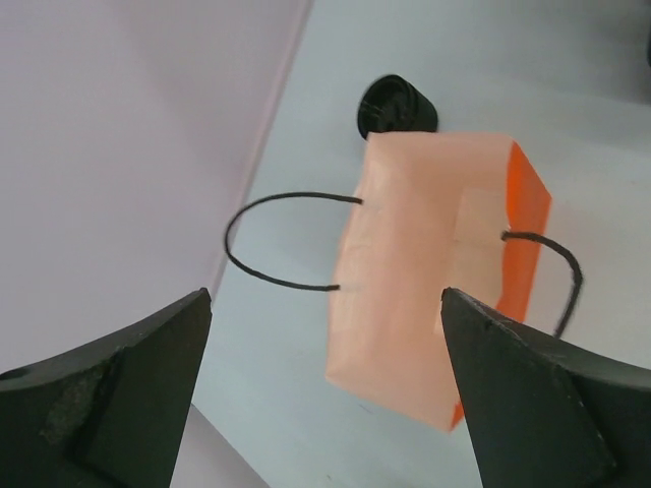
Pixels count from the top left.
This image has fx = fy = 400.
<question>Estimate how far the orange paper bag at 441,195 sits to the left or right of the gripper tips.
1: right by 0.08 metres
2: left by 0.08 metres</question>
<answer>1</answer>
<question>Check the distance from my fingertips to the bag handle at 356,200.
1: 0.19 metres
2: 0.60 metres
3: 0.11 metres
4: 0.34 metres</question>
<answer>1</answer>
<question>How far forward of the tool tip is the orange paper bag, along the tool axis?
1: 0.13 metres
2: 0.08 metres
3: 0.05 metres</question>
<answer>1</answer>
